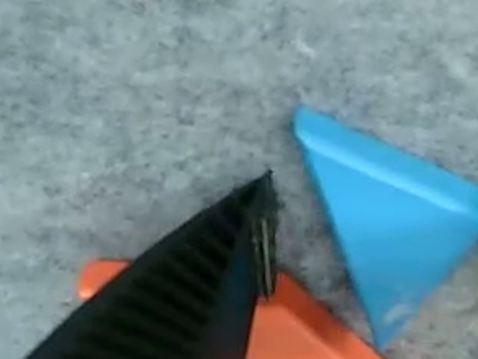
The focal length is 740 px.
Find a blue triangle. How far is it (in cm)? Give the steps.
Position in the image: (406, 220)
Edge pixels: (335, 230), (465, 180)
Apparent size = sqrt((465 - 335)**2 + (230 - 180)**2) = 139 px
Actual size ~ 2.1 cm
Distance = focal length * actual size / apparent size = 740 * 2.1 / 139 = 11.2 cm
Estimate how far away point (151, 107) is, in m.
0.112
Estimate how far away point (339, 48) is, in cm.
10.6
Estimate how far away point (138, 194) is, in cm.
12.1
